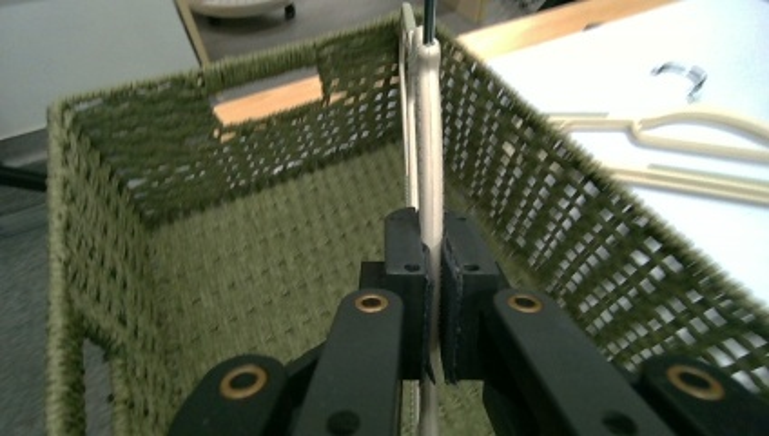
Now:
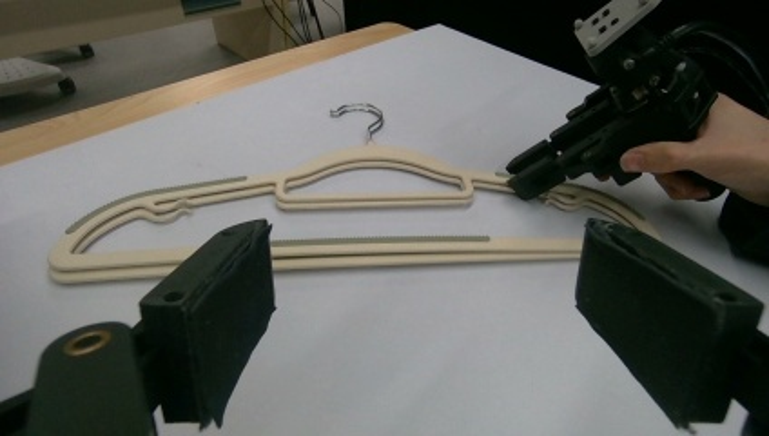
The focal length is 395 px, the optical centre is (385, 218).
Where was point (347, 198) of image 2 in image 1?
[692, 143]
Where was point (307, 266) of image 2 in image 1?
[676, 186]
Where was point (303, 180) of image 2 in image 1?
[651, 123]
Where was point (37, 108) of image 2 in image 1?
[268, 28]
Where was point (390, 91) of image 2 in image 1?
[701, 55]
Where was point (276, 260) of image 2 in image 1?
[652, 178]
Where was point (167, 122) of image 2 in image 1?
[521, 61]
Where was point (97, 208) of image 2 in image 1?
hidden
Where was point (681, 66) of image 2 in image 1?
out of view
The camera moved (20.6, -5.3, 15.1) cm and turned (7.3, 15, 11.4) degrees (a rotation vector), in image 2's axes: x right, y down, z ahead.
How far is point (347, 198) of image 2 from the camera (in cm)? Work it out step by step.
Same point in image 1: (692, 143)
Lens distortion: small
Corrected for the turn = (692, 143) rotated by (-7.3, -15, -11.4) degrees = (535, 160)
Shift in x = 535 - 347 = 188 px
Pixels from centre = 535 - 385 = 150 px
Depth = (focal length * move right - pixels from centre * move ahead) / shift = (395 * 20.6 - 150 * 15.1) / 188 = (8137 - 2265) / 188 = 5872 / 188 = 31.2 cm
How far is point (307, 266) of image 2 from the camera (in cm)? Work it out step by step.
Same point in image 1: (676, 186)
Lens distortion: small
Corrected for the turn = (676, 186) rotated by (-7.3, -15, -11.4) degrees = (533, 198)
Shift in x = 533 - 307 = 226 px
Pixels from centre = 533 - 385 = 148 px
Depth = (focal length * move right - pixels from centre * move ahead) / shift = (395 * 20.6 - 148 * 15.1) / 226 = (8137 - 2234.8) / 226 = 5902.2 / 226 = 26.1 cm
